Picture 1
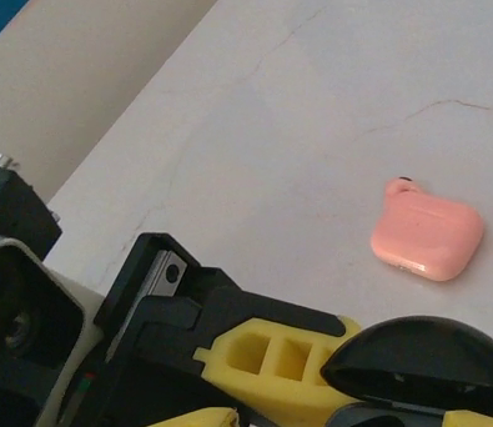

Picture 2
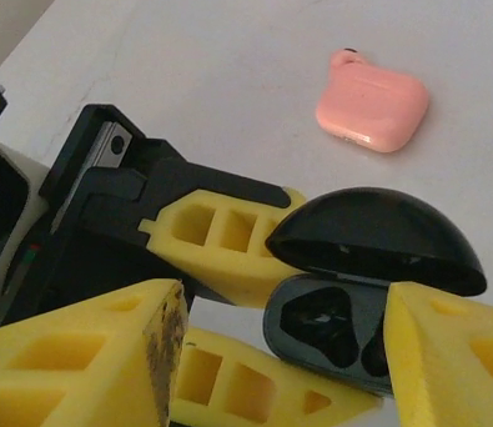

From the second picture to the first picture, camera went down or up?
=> Up.
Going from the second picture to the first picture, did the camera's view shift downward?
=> No.
